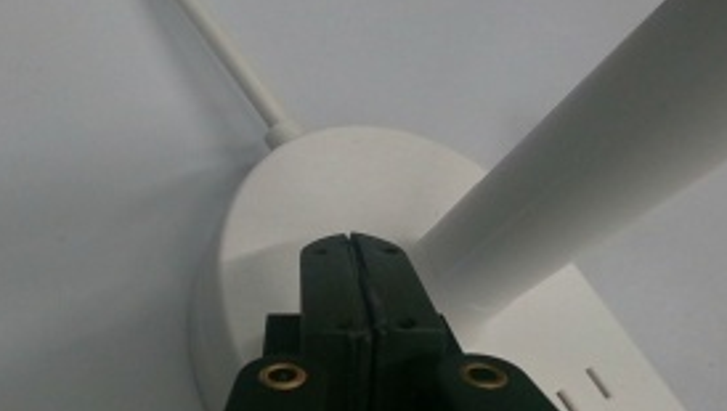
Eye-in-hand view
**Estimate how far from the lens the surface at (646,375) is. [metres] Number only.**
0.151

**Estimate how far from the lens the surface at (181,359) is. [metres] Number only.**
0.128

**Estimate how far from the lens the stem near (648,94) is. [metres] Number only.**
0.081

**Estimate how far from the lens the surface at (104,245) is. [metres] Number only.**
0.135

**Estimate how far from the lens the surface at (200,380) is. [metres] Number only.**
0.123

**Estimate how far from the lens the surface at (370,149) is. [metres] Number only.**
0.151

